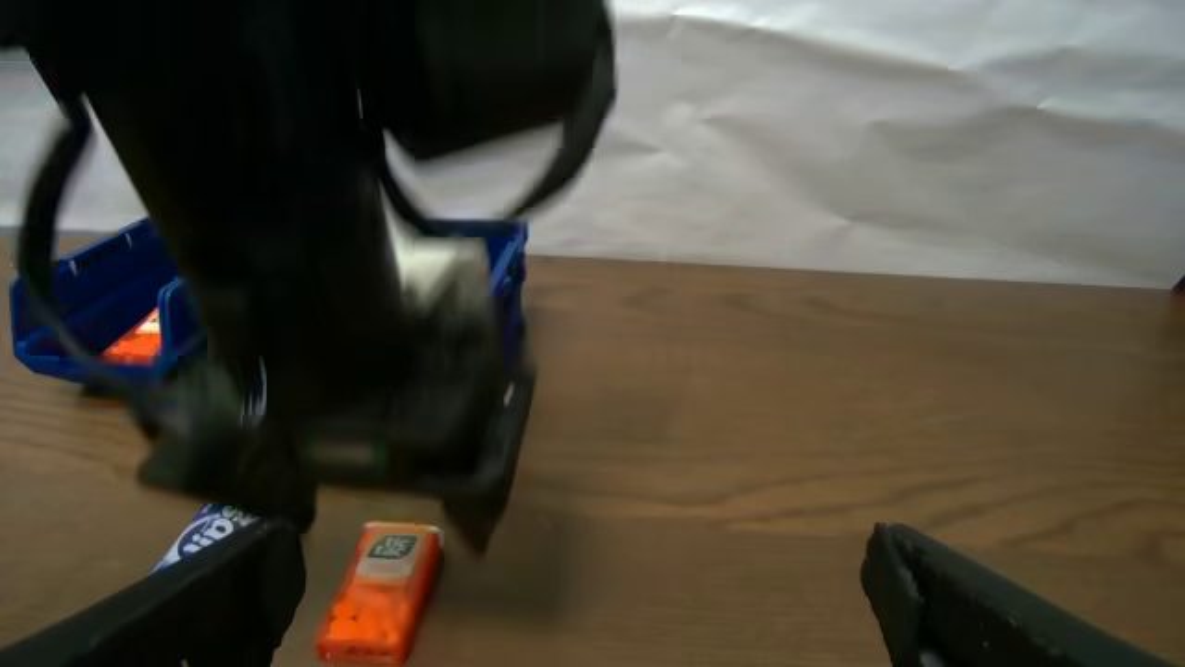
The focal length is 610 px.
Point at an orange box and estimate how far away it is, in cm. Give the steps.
Pixel: (373, 619)
Endpoints: (346, 581), (422, 609)
Size in pixels = √((422 − 346)² + (609 − 581)²) = 81 px
Actual size ≈ 3.7 cm
Depth = focal length × actual size ÷ size in pixels = 610 × 3.7 ÷ 81 = 27.9 cm
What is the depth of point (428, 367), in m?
0.188
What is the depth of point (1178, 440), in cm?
39.0
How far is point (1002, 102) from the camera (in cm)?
51.0
